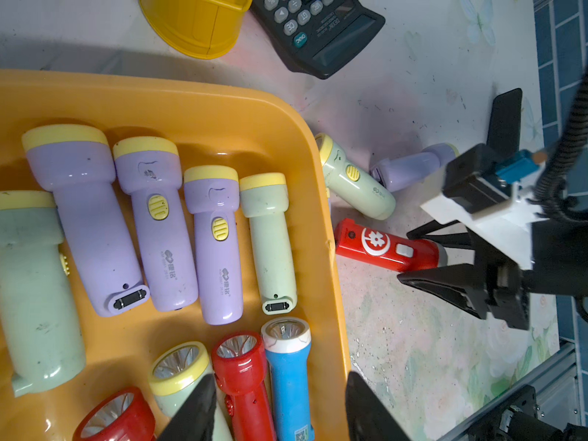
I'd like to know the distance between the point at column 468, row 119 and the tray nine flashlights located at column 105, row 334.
56.3 cm
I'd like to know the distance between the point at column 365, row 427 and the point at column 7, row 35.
30.9 cm
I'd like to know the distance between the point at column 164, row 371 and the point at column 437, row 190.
23.4 cm
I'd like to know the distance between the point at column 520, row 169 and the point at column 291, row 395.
23.3 cm
